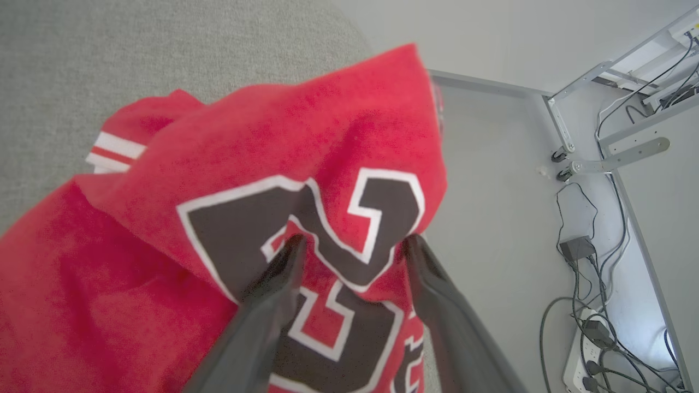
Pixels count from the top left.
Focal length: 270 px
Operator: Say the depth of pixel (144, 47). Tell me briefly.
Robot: Somewhere near 18.1 centimeters.
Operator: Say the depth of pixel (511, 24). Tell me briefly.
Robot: Somewhere near 57.8 centimeters.
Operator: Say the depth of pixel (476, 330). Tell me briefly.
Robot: Somewhere near 6.9 centimeters.
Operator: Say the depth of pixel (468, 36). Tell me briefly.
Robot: Somewhere near 59.5 centimeters.
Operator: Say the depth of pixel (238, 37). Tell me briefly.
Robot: Somewhere near 21.9 centimeters.
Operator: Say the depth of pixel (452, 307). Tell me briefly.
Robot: Somewhere near 7.7 centimeters.
